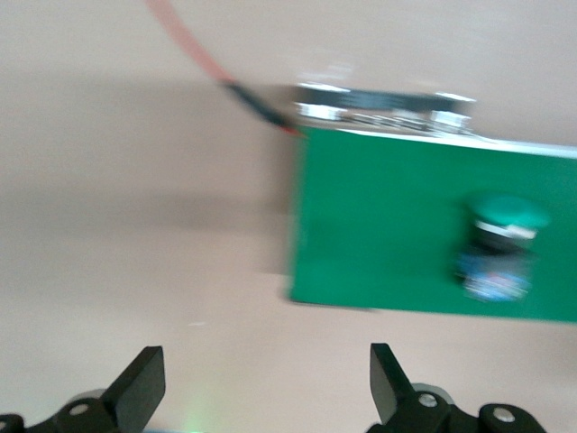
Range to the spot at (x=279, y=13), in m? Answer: Around 0.264 m.
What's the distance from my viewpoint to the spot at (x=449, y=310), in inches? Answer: The camera is 11.7 in from the spot at (x=449, y=310).
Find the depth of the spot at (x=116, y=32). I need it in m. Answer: Approximately 0.271 m.
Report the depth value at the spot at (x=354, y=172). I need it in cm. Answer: 24.9 cm or so.
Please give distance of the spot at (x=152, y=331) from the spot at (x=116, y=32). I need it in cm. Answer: Roughly 31.3 cm in a straight line.
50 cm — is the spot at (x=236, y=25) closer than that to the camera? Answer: yes
